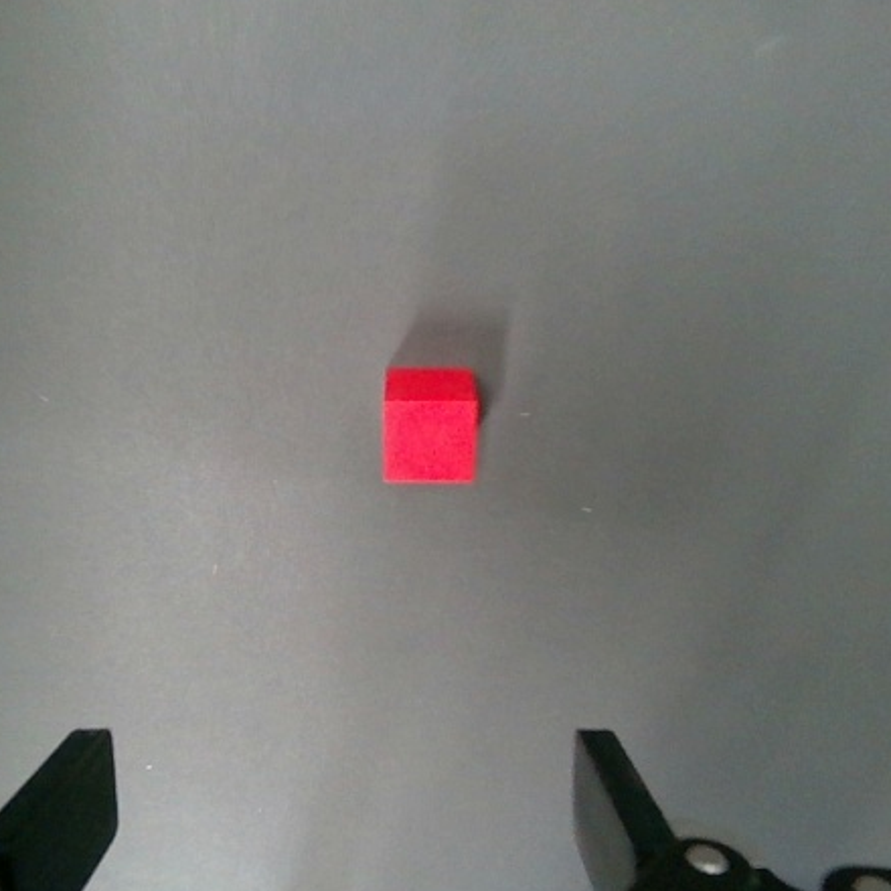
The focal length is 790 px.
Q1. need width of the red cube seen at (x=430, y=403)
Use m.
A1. Close to 0.034 metres.

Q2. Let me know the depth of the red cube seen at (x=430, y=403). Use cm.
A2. Depth: 28.4 centimetres.

